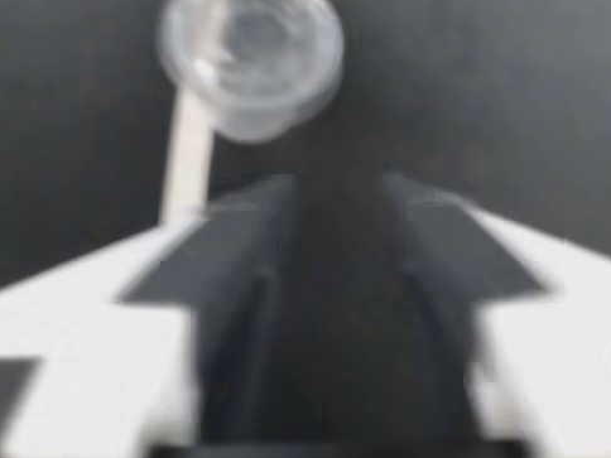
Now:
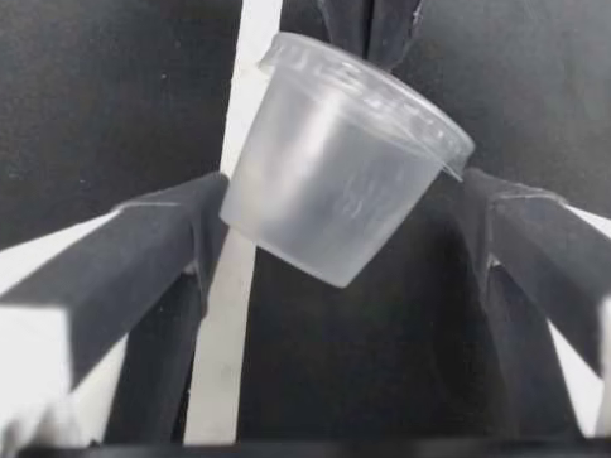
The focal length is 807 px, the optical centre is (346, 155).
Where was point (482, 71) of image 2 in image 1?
[375, 15]
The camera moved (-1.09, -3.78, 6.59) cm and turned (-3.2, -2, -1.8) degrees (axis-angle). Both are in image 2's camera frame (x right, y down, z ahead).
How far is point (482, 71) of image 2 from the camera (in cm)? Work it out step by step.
Same point in image 1: (375, 15)
Lens distortion: small
With the camera's turn undone = (375, 15) rotated by (3.2, 2, 1.8) degrees = (409, -31)
Shift in y = -31 − 71 = -102 px
Pixels from centre = -31 − 155 = -186 px
Depth = (focal length × move down − pixels from centre × move ahead) ÷ shift = (807 × (-3.78) − (-186) × 6.59) ÷ (-102) = (-3050.46 − (-1225.74)) ÷ (-102) = -1824.72 ÷ (-102) = 17.9 cm
